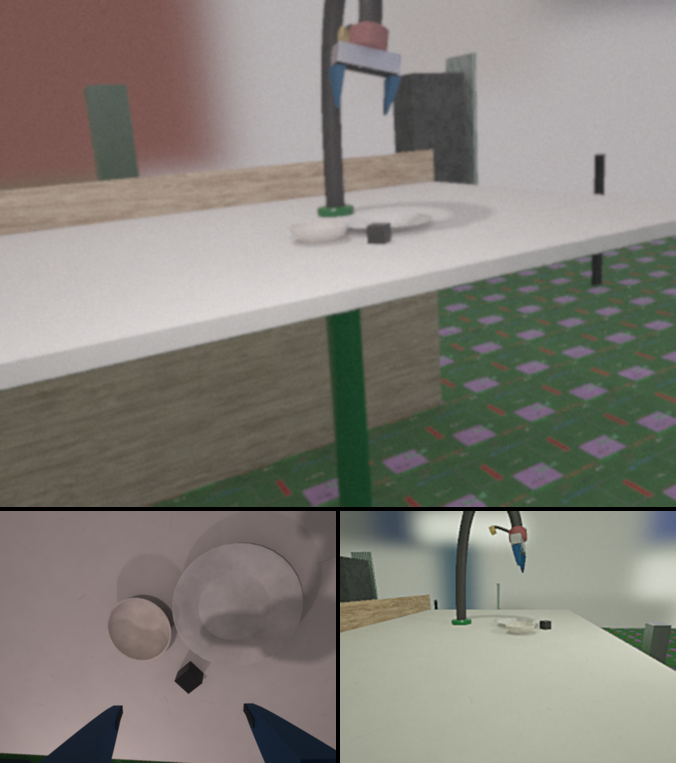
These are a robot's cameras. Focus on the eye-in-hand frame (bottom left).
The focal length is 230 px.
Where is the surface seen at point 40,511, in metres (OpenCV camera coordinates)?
(-0.205, -0.201, 0.375)

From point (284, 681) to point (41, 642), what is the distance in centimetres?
46.1

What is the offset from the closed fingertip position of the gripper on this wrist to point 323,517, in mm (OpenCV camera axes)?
(188, -205, 127)

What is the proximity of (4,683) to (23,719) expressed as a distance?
10.5 centimetres

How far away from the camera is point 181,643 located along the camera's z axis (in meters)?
0.407

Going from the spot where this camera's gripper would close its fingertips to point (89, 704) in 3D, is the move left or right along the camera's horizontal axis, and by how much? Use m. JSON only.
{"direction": "left", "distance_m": 0.181}

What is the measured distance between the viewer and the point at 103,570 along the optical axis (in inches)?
15.29

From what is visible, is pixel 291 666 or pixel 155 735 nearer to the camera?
pixel 291 666

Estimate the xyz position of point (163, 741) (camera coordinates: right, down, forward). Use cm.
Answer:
(-0.8, 22.4, 50.0)

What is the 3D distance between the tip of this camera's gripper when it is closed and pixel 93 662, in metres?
0.330

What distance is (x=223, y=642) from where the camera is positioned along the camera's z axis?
38.3cm

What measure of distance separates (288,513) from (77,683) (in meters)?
0.471

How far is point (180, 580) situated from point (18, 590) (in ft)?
1.021

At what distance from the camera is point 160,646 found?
400 mm

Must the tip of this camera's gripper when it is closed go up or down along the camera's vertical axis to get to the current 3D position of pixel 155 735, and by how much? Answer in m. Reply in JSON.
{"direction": "down", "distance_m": 0.158}

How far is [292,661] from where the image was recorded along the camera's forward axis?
1.237 feet

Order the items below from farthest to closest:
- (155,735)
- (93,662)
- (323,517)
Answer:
(155,735) > (93,662) > (323,517)

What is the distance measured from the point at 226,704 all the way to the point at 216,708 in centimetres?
2.1

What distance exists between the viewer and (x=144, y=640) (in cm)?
41.5

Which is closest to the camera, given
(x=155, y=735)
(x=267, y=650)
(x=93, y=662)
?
(x=267, y=650)

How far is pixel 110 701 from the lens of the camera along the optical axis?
490mm

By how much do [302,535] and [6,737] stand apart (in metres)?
0.781

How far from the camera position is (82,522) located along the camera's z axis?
1.203 feet

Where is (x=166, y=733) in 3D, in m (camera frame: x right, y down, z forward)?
(-0.003, 0.201, 0.490)

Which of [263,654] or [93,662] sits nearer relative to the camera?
[263,654]

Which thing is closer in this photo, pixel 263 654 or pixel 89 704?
pixel 263 654

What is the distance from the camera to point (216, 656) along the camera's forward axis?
1.263 ft
